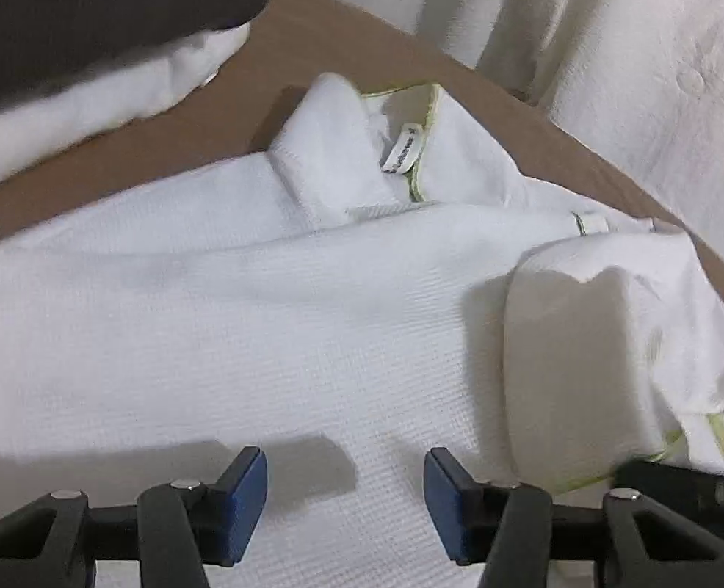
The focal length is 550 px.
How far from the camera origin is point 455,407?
231mm

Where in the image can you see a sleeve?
(589, 348)

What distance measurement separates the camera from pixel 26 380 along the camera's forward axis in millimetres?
164

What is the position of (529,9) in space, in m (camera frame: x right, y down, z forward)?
(0.224, -0.388, 0.652)

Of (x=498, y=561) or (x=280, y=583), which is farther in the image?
(x=280, y=583)

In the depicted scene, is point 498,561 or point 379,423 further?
point 379,423

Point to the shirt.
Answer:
(201, 348)

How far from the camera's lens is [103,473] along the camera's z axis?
15.7 cm

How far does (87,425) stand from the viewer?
0.541 ft

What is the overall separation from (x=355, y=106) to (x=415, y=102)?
0.211ft

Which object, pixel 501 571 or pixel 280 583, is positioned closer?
pixel 501 571

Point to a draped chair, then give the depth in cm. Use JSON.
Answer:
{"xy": [626, 2], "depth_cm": 59.0}

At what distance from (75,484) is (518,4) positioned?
29.56 inches

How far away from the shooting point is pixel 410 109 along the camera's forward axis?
379mm

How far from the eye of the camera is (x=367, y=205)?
304mm

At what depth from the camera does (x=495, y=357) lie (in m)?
0.256

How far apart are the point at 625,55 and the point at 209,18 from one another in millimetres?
578

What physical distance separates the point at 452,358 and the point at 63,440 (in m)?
0.166

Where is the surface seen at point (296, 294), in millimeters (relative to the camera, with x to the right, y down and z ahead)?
(-28, 0, 236)

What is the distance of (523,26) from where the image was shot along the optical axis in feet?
2.182
